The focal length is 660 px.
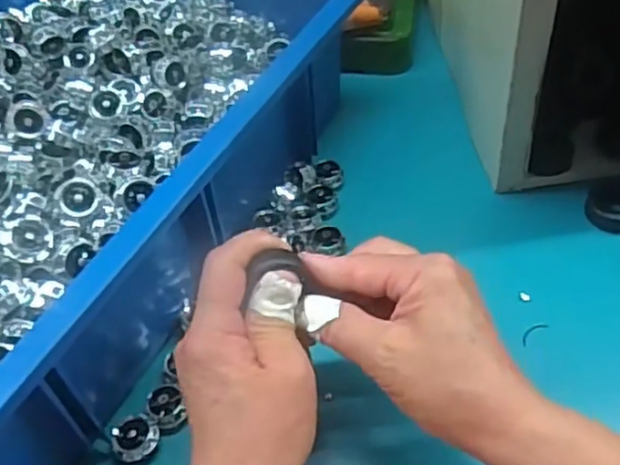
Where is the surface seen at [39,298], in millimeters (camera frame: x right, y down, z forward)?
(-126, 31, 322)

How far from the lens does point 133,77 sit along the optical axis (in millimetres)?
486

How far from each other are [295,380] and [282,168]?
22.5cm

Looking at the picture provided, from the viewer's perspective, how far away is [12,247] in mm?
367

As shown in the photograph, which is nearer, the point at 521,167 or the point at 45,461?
the point at 45,461

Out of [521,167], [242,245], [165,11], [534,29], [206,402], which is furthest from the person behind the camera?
[165,11]

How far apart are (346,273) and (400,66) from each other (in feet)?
1.054

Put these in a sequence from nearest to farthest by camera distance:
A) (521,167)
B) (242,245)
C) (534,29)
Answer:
(242,245)
(534,29)
(521,167)

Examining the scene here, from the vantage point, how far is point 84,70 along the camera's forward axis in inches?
19.53

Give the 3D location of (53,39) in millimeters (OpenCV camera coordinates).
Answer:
(-183, -139, 484)

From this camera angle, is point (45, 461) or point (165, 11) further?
point (165, 11)

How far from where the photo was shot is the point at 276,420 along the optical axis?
295 mm

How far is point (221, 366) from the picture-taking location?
299 millimetres

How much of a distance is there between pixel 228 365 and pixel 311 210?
0.639 ft

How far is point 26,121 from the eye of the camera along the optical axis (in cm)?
45.2

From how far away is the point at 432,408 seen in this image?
0.286 m

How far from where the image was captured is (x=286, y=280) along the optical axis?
1.057 feet

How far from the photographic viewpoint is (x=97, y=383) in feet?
1.276

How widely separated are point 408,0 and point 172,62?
0.250 metres

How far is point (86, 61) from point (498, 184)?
0.318m

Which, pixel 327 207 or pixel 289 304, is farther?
pixel 327 207

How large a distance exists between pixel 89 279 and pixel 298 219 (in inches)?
6.85

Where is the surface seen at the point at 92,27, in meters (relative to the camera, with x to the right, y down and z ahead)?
(-0.158, -0.150, 0.490)
